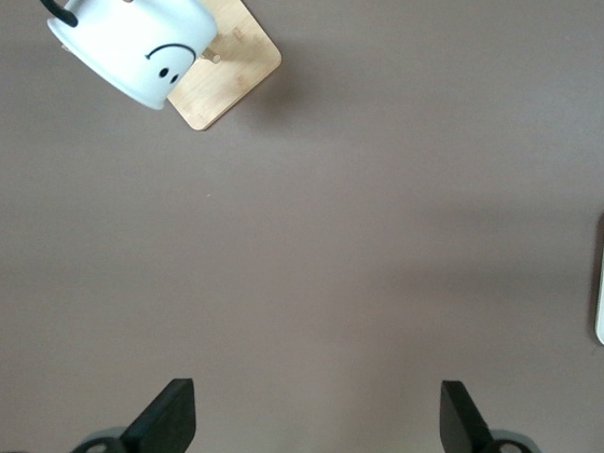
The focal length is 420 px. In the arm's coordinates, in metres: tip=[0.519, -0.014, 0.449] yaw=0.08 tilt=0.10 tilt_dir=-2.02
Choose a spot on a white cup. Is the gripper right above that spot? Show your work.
White cup: at (140, 43)
Spot straight below the gripper: (352, 234)
Error right in the image ≈ -0.133 m
Error up in the image ≈ 0.180 m
Image right, in the arm's axes = (cos(yaw), sin(yaw)) = (cos(0.08), sin(0.08)) = (0.997, 0.080)
Image up, in the arm's axes = (-sin(yaw), cos(yaw)) = (-0.080, 0.997)
Move = error right × image right + error up × image up = -0.133 × (0.997, 0.080) + 0.180 × (-0.080, 0.997) = (-0.147, 0.169) m
New position = tip + move = (0.519, -0.014) + (-0.147, 0.169) = (0.372, 0.155) m
Distance to move = √((-0.147)² + 0.169²) = 0.224 m
Lined up (within 0.02 m)? 0.224 ≥ 0.02, so no
